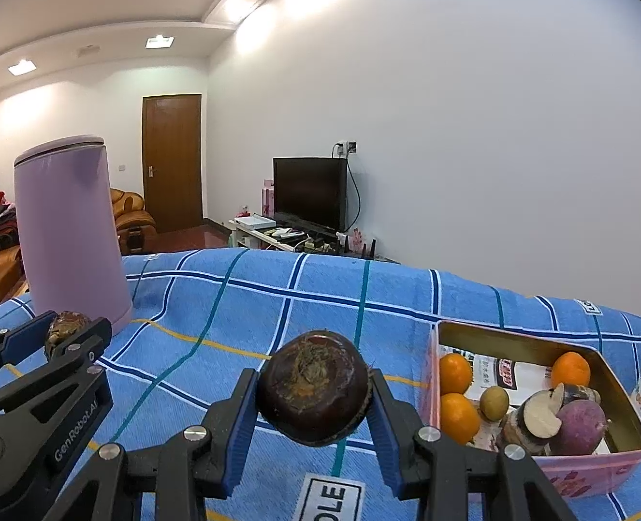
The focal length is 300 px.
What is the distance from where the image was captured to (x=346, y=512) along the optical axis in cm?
12.1

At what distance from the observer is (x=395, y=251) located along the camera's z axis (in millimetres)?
1632

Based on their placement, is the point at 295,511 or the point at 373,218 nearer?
the point at 295,511

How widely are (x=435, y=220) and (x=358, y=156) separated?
64.8 cm

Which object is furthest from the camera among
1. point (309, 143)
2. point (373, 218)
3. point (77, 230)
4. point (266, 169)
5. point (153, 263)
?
point (266, 169)

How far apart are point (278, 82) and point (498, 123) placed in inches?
75.79

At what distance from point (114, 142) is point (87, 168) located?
4.290 m

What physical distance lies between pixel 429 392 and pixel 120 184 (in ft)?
14.767

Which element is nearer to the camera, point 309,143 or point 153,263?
point 153,263

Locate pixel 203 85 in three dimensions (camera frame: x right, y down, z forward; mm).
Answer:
(-1730, -2759, 3745)

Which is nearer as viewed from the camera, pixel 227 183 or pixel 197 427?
pixel 197 427

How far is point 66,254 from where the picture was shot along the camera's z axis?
0.222m

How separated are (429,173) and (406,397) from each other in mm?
1367

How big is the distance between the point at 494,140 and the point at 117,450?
1.430 meters

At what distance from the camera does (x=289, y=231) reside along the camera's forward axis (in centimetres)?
204.6

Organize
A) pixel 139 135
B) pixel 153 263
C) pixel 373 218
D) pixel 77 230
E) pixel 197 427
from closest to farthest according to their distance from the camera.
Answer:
1. pixel 197 427
2. pixel 77 230
3. pixel 153 263
4. pixel 373 218
5. pixel 139 135

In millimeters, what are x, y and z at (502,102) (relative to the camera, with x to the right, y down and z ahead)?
(790, -716, 984)

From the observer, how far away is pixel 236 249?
0.384 meters

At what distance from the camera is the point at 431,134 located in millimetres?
1317

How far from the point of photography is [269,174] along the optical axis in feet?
8.582

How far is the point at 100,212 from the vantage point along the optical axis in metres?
0.258

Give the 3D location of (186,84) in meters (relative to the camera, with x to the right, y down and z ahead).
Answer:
(-1.942, -2.732, 3.596)

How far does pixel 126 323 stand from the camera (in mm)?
299
